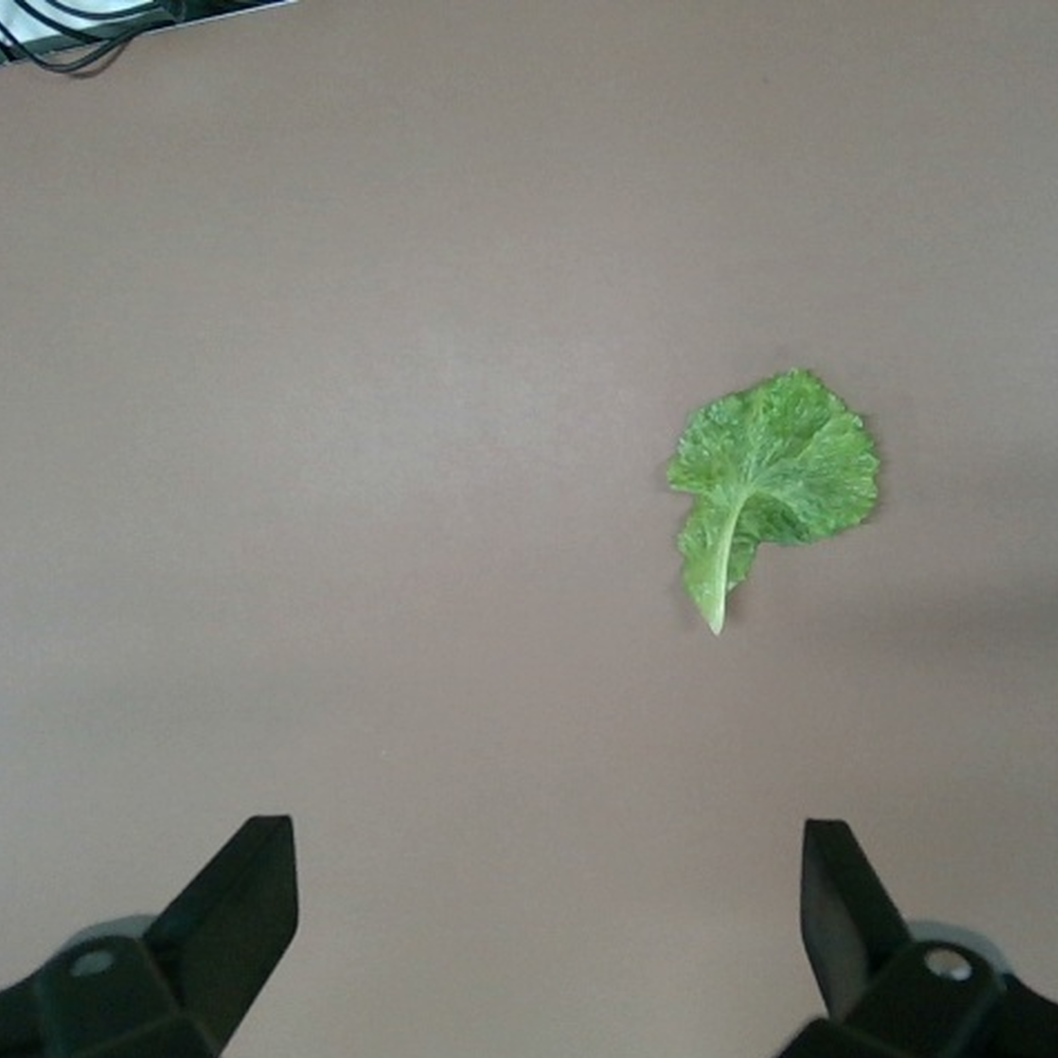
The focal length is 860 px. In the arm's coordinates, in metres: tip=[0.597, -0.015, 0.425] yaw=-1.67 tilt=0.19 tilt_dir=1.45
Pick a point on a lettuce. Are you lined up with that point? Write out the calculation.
Lettuce: at (776, 461)
Going straight down, the gripper lands at: (703, 583)
Offset right in the picture ≈ 0.048 m
Offset up in the picture ≈ 0.079 m
Picture right, in the arm's axes = (cos(yaw), sin(yaw)) = (cos(-1.67), sin(-1.67)) = (-0.099, -0.995)
Picture up, in the arm's axes = (-sin(yaw), cos(yaw)) = (0.995, -0.099)
Move = offset right · picture right + offset up · picture up = 0.048 · (-0.099, -0.995) + 0.079 · (0.995, -0.099) = (0.074, -0.056) m
Target = tip + move = (0.597, -0.015) + (0.074, -0.056) = (0.671, -0.071) m
Distance to move = √(0.074² + (-0.056)²) = 0.093 m
Lined up (within 0.02 m)? 0.093 ≥ 0.02, so no
